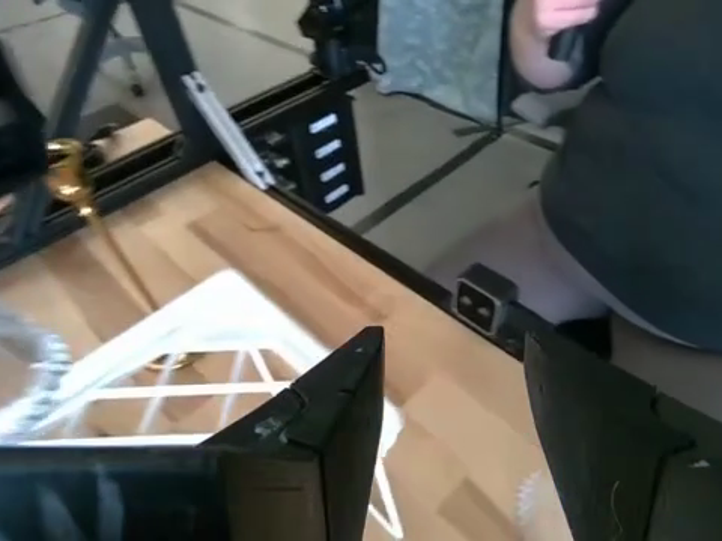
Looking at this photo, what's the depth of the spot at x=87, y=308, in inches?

20.0

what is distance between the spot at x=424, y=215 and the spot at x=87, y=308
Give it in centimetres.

154.9

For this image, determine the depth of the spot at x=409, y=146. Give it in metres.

2.335

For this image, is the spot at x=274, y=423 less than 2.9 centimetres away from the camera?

Nope.

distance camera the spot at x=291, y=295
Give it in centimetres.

48.2

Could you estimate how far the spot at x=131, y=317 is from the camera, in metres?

0.491

